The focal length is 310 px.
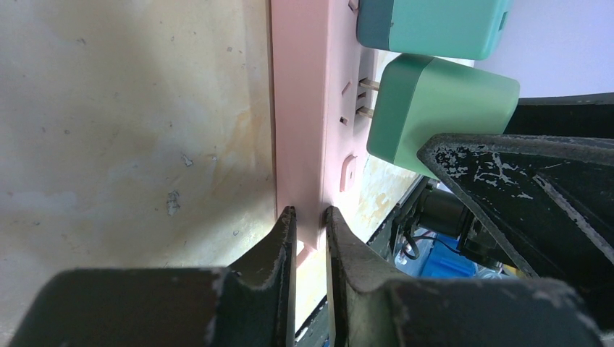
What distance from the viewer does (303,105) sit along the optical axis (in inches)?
4.78

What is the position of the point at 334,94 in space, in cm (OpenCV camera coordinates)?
(0.9, -3.0, 11.8)

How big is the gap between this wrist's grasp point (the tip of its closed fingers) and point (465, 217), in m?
0.336

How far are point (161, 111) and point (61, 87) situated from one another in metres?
0.026

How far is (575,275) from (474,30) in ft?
0.296

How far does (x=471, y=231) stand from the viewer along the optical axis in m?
0.405

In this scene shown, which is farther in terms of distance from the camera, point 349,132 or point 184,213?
point 349,132

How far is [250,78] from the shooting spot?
11.9 cm

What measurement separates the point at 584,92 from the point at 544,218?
2.033 ft

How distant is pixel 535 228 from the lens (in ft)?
0.361

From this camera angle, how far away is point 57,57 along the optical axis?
6.9cm

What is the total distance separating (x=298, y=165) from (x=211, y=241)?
0.048m

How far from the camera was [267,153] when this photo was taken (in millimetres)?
141

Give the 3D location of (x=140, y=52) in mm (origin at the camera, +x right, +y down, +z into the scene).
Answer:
(-46, -33, 83)

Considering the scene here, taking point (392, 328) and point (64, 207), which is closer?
point (392, 328)

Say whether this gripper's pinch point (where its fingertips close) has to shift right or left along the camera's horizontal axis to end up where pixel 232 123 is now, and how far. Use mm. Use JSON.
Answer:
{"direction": "left", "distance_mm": 30}

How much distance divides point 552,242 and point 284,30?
0.398 ft

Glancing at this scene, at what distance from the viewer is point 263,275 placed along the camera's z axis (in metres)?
0.071

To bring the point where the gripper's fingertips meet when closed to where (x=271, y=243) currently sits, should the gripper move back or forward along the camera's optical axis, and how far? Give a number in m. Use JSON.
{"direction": "back", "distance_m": 0.053}

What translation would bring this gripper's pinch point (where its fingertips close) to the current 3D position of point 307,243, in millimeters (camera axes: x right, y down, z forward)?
(-2, 16, 7)

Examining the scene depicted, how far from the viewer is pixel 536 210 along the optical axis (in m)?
0.108

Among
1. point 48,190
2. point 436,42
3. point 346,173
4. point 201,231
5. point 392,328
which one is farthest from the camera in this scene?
point 346,173

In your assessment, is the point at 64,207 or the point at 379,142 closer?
the point at 64,207

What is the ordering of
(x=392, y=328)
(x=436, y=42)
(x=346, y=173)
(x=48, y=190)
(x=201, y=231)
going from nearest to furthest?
1. (x=392, y=328)
2. (x=48, y=190)
3. (x=436, y=42)
4. (x=201, y=231)
5. (x=346, y=173)

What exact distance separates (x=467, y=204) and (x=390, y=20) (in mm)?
73

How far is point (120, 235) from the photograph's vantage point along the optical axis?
0.094 m

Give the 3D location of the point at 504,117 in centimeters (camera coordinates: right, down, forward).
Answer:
(6.5, -1.9, 10.5)
